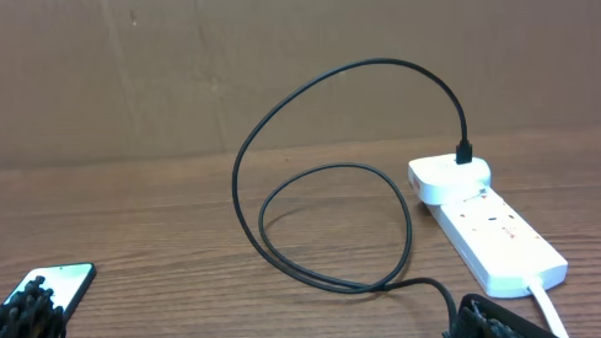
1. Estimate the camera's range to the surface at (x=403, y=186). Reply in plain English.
500 mm or so.
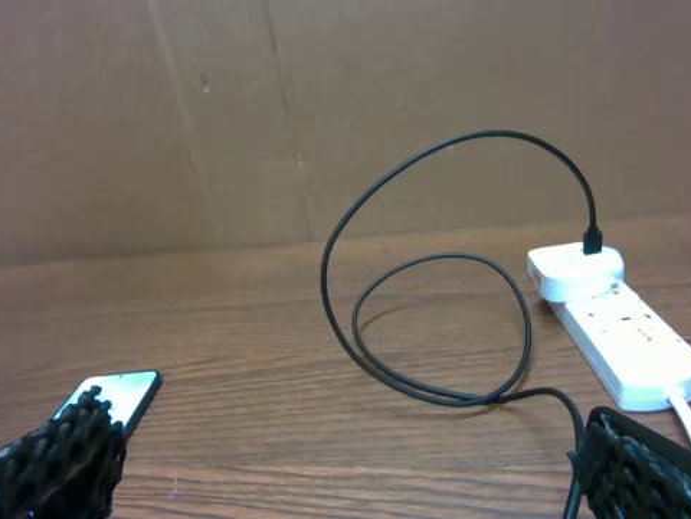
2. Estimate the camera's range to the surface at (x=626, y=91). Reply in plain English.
513 mm or so.
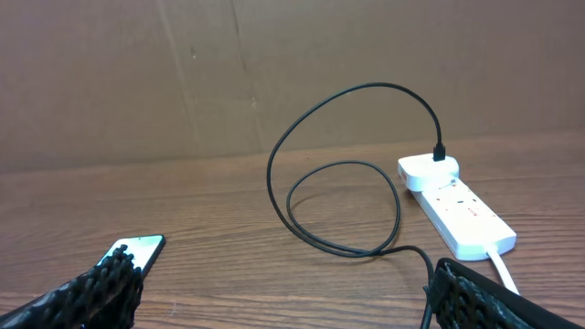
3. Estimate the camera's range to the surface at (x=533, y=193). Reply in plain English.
397 mm or so.
